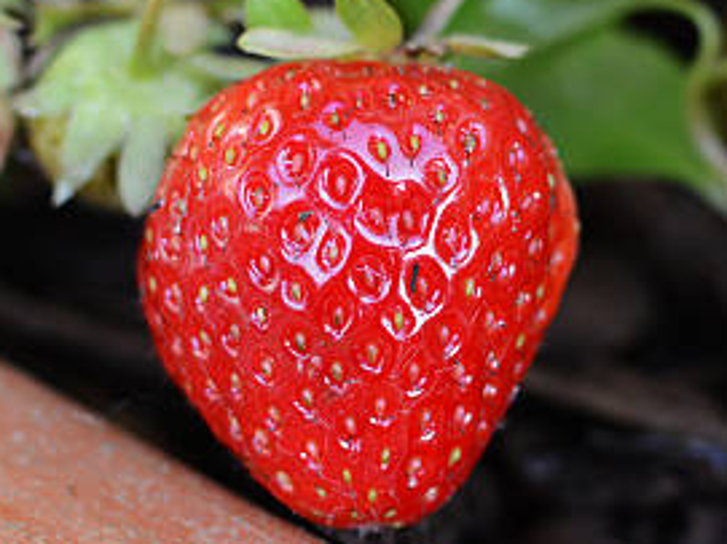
How wide must the gripper open to fit around the red strawberry at [355, 277]? I need it in cm.
=> 3.2 cm
Depth to the red strawberry at [355, 277], please. I need it in cm.
=> 15.5 cm
